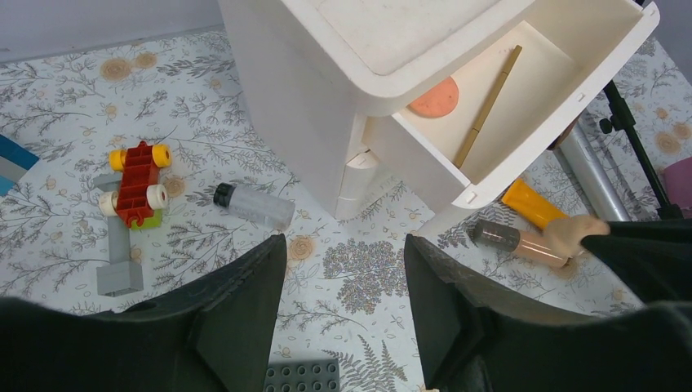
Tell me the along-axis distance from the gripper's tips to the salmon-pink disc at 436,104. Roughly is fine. 18 cm.
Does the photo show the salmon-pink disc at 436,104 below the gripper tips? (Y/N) N.
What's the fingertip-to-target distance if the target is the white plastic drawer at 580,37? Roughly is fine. 34 cm.
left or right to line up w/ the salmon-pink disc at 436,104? Right.
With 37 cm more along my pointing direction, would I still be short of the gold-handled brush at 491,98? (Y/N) N.
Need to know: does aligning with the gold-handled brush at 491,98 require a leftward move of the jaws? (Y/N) N.
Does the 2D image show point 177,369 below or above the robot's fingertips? Below.
